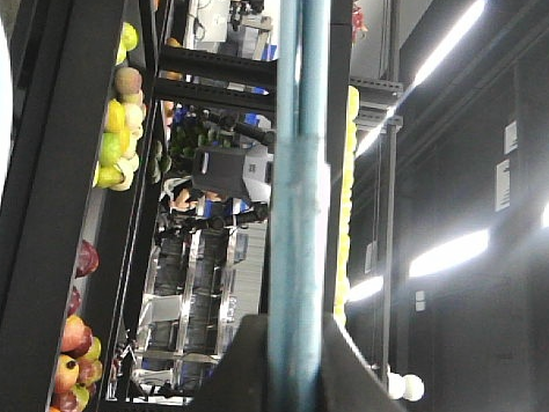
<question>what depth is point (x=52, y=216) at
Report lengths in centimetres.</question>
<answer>Maybe 106.3 centimetres.</answer>
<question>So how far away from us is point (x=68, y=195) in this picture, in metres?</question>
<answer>Maybe 1.079 metres.</answer>
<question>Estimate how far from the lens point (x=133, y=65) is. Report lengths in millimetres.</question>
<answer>Point (x=133, y=65) sits about 1814 millimetres away.</answer>
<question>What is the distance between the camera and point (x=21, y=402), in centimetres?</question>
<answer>Looks like 97.1 centimetres.</answer>
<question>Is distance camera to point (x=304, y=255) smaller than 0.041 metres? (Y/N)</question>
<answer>N.</answer>
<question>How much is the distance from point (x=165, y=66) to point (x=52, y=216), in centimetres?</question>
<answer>Just about 110.1 centimetres.</answer>
